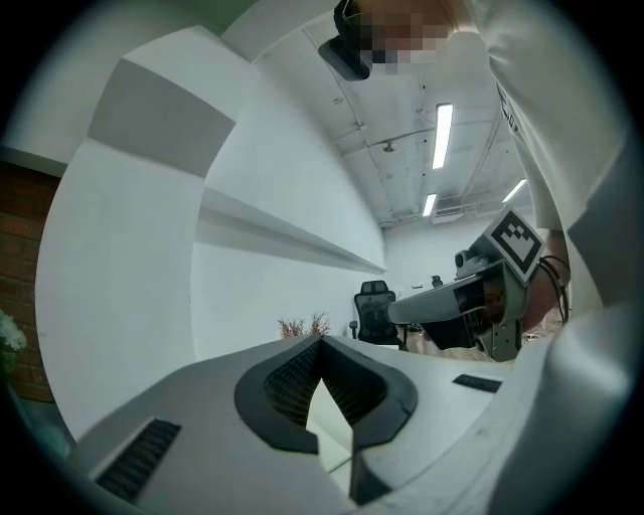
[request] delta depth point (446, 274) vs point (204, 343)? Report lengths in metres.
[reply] 3.40
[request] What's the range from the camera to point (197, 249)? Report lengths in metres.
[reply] 0.48
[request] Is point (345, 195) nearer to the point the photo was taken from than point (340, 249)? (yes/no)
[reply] No.
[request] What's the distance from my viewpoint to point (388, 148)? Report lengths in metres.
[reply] 1.67
